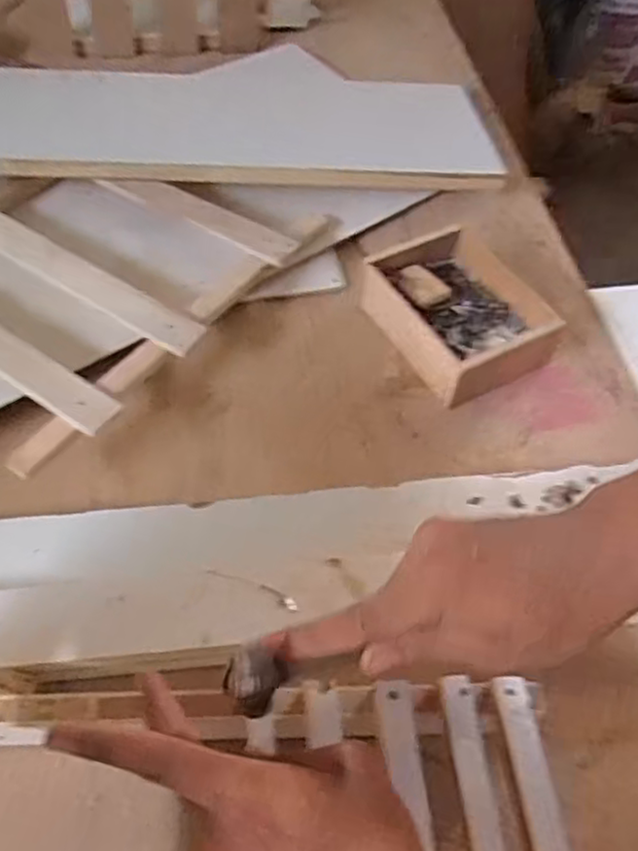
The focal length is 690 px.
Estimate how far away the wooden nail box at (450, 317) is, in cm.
59.2
